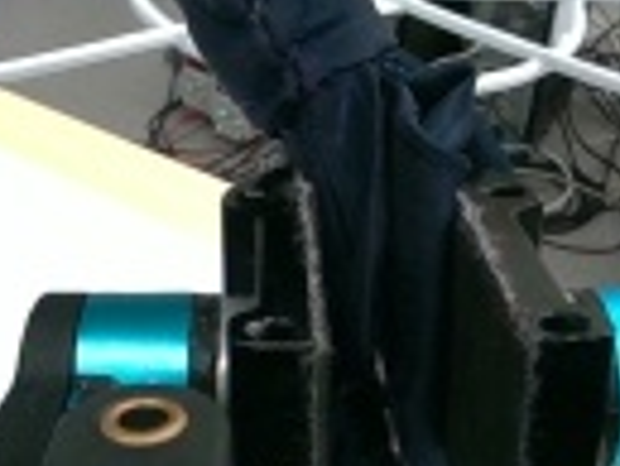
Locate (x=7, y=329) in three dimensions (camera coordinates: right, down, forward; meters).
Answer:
(-0.127, 0.040, 0.432)

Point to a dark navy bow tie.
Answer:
(305,2)

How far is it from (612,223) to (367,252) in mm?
1733

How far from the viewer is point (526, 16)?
1.695 metres

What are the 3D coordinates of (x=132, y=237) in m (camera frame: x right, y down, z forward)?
(-0.084, 0.002, 0.490)

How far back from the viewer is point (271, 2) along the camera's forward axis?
9.7 cm

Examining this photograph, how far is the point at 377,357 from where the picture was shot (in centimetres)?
9.9

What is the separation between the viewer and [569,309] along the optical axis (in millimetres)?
81

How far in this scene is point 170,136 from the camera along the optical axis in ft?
6.230

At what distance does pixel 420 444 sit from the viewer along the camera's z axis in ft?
0.325

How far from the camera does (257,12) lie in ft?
0.317

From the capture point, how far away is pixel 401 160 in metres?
0.098

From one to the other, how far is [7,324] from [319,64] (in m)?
0.366
